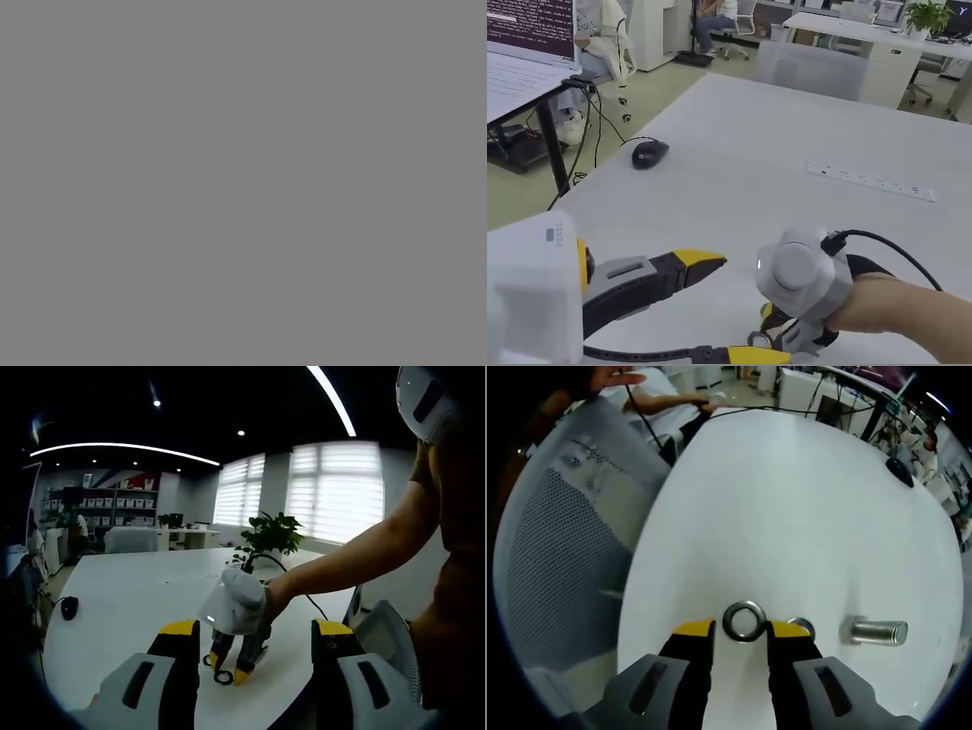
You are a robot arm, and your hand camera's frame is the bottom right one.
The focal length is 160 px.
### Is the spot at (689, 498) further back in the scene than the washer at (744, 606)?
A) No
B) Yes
B)

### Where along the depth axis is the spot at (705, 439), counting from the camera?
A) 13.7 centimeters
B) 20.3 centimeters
B)

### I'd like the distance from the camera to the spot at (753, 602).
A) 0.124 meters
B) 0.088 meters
A)

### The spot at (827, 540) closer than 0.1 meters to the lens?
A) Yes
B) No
B)

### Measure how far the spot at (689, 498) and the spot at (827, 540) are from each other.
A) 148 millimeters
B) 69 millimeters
A)

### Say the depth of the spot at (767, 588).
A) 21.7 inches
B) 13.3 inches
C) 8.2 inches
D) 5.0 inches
D)

